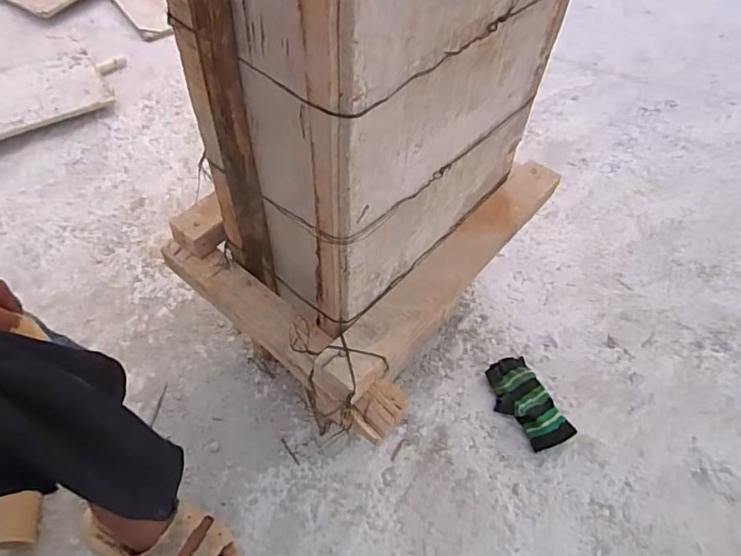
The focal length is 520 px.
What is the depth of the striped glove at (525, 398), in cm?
82.7
